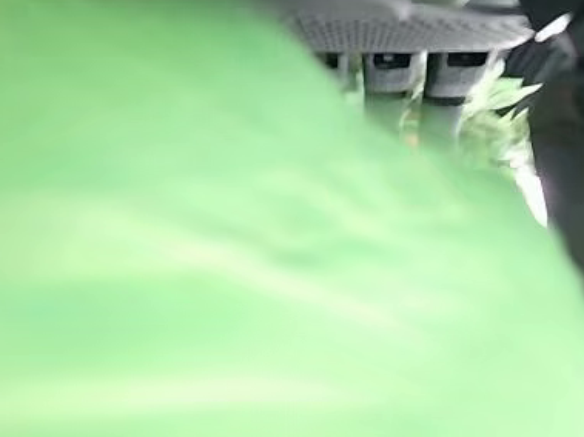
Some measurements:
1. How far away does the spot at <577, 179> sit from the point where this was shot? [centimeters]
I'd estimate 7.0 cm.
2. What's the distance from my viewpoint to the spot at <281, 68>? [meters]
It's roughly 0.069 m from the lens.
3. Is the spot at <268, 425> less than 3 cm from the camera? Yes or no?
No.
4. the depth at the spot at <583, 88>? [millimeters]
Roughly 63 mm from the viewpoint.
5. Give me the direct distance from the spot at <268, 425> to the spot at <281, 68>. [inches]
I'd say 1.9 in.
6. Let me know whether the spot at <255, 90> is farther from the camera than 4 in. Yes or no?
No.
